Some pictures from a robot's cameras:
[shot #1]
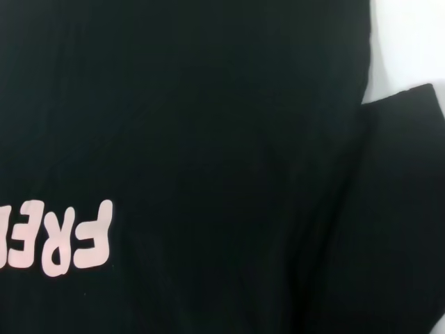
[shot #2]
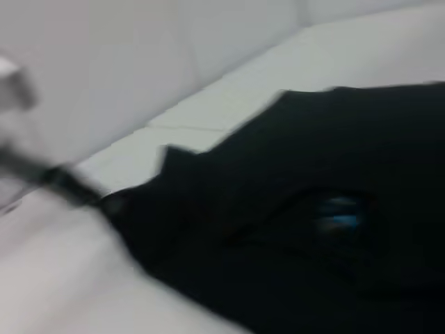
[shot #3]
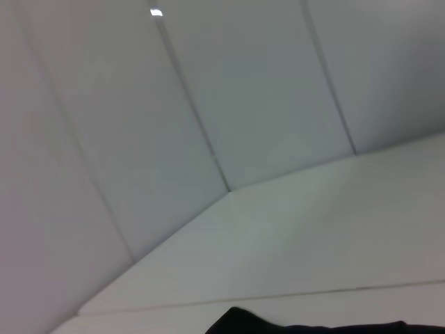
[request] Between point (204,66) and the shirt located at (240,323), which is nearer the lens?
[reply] The shirt located at (240,323).
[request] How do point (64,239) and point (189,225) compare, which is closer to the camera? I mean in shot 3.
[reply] Point (64,239).
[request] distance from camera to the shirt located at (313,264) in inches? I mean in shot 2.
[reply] 13.7 inches.
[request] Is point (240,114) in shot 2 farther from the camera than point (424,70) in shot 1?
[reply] Yes.
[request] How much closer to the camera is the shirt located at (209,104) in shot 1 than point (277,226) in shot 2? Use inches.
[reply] 4.7 inches.
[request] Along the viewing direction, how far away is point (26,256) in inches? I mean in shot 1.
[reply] 13.2 inches.
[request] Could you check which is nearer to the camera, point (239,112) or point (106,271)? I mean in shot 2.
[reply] Point (106,271).
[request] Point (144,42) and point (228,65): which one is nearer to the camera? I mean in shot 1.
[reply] Point (228,65).
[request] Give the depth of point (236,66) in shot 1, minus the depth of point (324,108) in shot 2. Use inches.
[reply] -13.7 inches.
